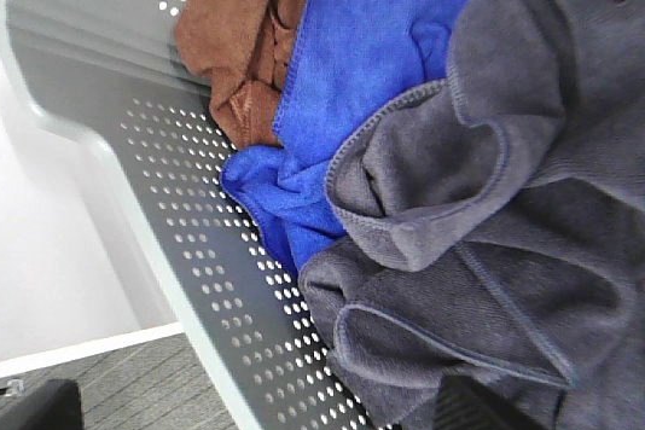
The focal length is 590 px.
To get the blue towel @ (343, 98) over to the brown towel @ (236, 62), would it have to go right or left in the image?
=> Left.
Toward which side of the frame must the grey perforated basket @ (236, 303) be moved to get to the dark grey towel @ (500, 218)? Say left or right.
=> Right.
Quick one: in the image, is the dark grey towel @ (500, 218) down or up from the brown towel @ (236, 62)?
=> Down.
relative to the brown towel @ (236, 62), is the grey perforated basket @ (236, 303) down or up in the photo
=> Down.
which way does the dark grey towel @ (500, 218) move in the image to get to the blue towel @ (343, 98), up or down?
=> Up.
